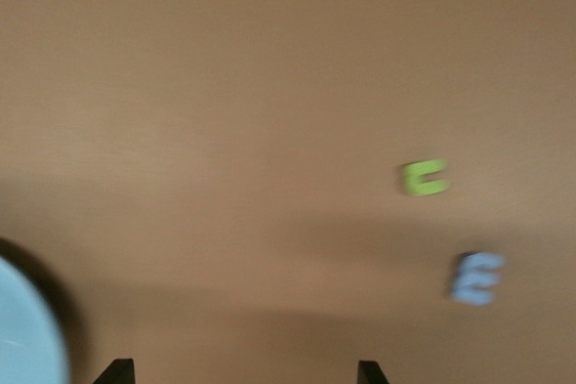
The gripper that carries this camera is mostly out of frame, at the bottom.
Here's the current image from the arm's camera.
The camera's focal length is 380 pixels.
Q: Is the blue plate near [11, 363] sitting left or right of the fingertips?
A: left
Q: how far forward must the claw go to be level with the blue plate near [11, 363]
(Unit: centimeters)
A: roughly 11.8 cm
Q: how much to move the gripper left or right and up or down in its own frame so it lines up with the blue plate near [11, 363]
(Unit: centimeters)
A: left: 18.7 cm, then down: 4.4 cm
